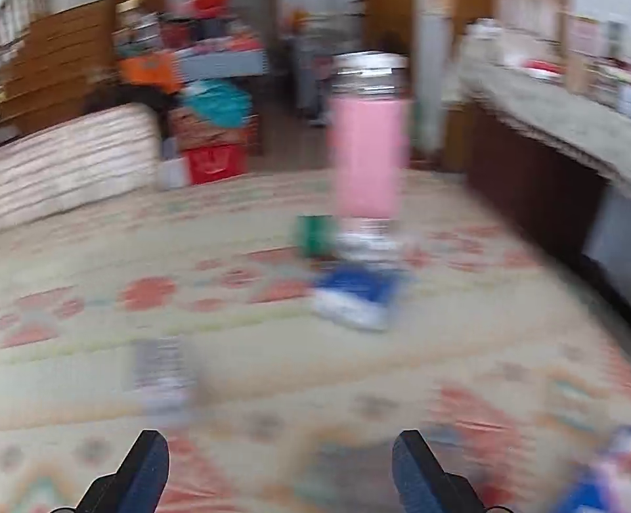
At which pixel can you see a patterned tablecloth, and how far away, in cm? column 218, row 315, 32 cm
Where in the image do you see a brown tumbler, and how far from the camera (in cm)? Not visible.
